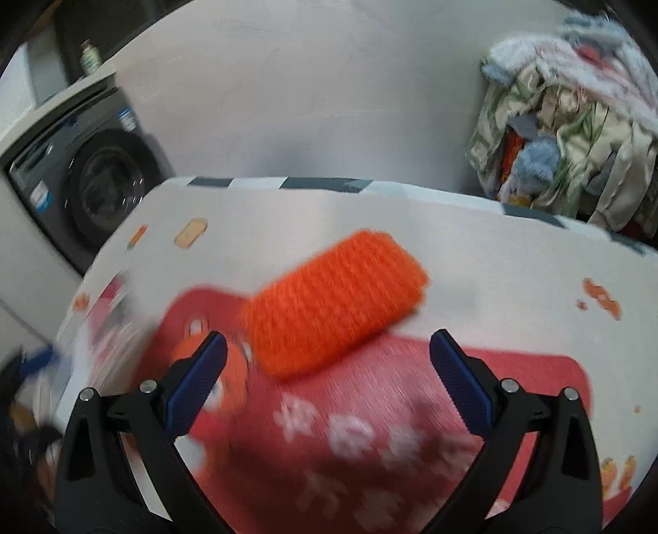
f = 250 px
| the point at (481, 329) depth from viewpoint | 15.3 centimetres. |
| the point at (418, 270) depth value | 16.0 centimetres. |
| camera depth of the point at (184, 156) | 90.7 centimetres. |
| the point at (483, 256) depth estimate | 19.0 centimetres. |
